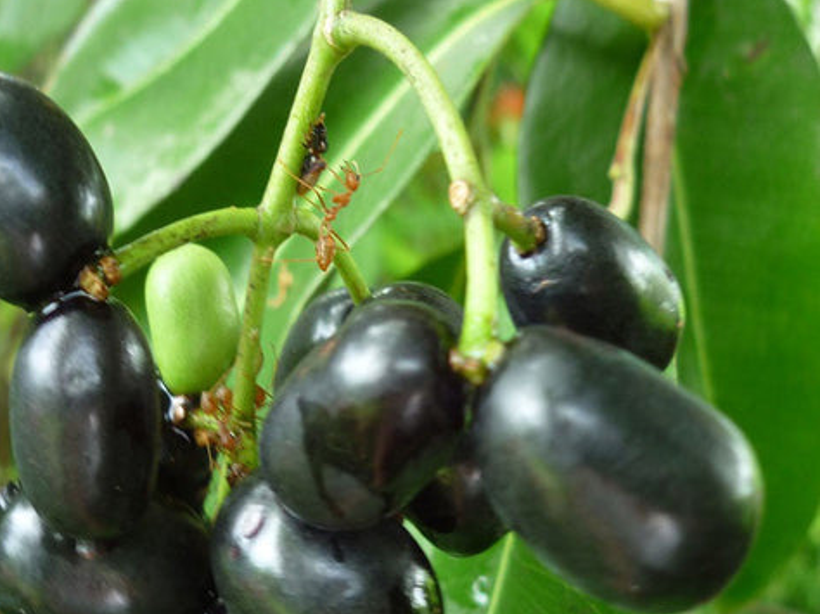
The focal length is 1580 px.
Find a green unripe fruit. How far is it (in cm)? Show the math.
Pixel: (191, 319)
Edge pixels: (187, 244), (194, 393)
Size in pixels = sqrt((194 - 187)^2 + (393 - 244)^2) = 149 px
Physical size: about 1.3 cm
Distance from the camera = focal length * physical size / size in pixels = 1580 * 1.3 / 149 = 13.8 cm
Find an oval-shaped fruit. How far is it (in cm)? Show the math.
Pixel: (615, 473)
Edge pixels: (497, 369), (732, 573)
Size in pixels = sqrt((732 - 497)^2 + (573 - 369)^2) = 311 px
Physical size: about 2.2 cm
Distance from the camera = focal length * physical size / size in pixels = 1580 * 2.2 / 311 = 11.2 cm
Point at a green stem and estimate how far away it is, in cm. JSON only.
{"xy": [461, 146], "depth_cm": 12.3}
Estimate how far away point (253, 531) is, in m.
0.130
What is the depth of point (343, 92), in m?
0.212
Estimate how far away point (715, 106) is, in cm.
21.5
